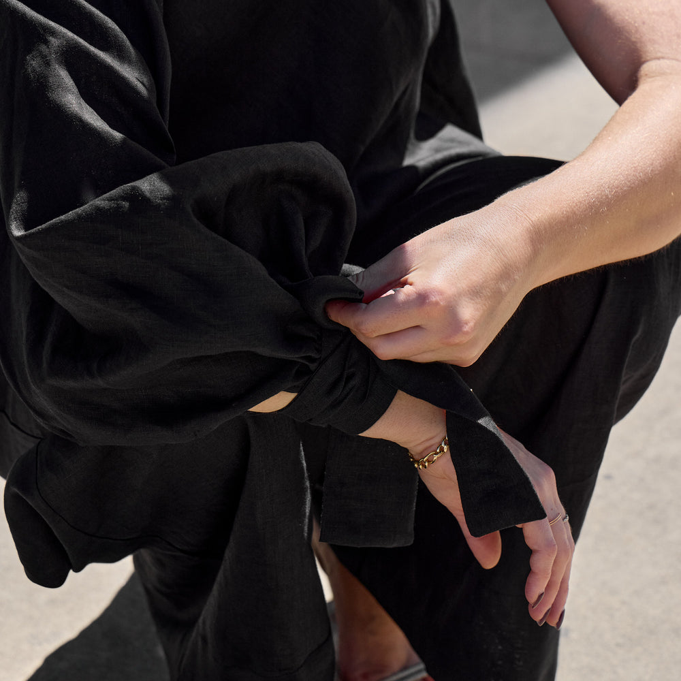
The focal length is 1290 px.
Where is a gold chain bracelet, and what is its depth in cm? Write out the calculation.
Location: (430, 455)
Opposite edges: (415, 466), (449, 443)
Apparent size = √((449 - 415)² + (466 - 443)²) = 41 px
Actual size ≈ 2.7 cm
Distance from the camera = focal length × actual size / apparent size = 1290 × 2.7 / 41 = 85.0 cm
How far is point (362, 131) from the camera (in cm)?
93.9
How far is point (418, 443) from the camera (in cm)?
85.0
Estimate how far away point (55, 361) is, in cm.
76.2
